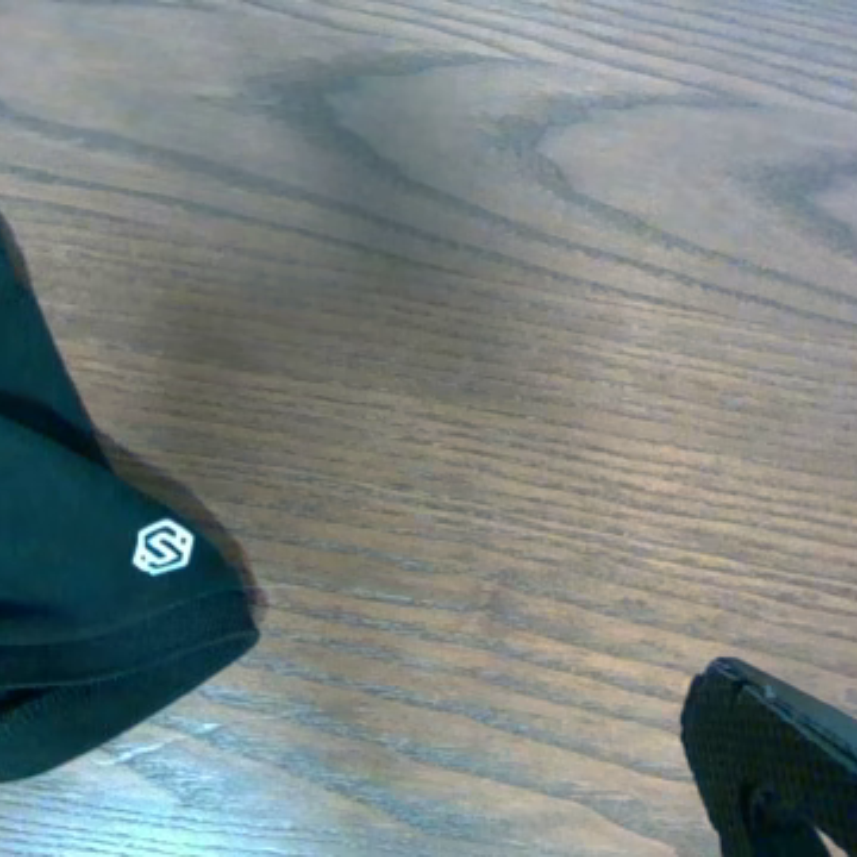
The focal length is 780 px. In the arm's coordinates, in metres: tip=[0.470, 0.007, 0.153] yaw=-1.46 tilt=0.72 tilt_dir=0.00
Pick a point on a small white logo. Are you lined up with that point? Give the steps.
Small white logo: at (163, 553)
Going straight down, the gripper lands at: (269, 662)
Offset right in the picture ~ -0.034 m
Offset up in the picture ~ 0.033 m
Picture right, in the arm's axes = (cos(yaw), sin(yaw)) = (cos(-1.46), sin(-1.46)) = (0.111, -0.994)
Picture up, in the arm's axes = (-sin(yaw), cos(yaw)) = (0.994, 0.111)
Move = offset right * picture right + offset up * picture up = -0.034 * (0.111, -0.994) + 0.033 * (0.994, 0.111) = (0.029, 0.037) m
New position = tip + move = (0.470, 0.007) + (0.029, 0.037) = (0.499, 0.044) m
Length of the move = sqrt(0.029**2 + 0.037**2) = 0.047 m
Lined up (within 0.02 m)? 0.047 >= 0.02, so no
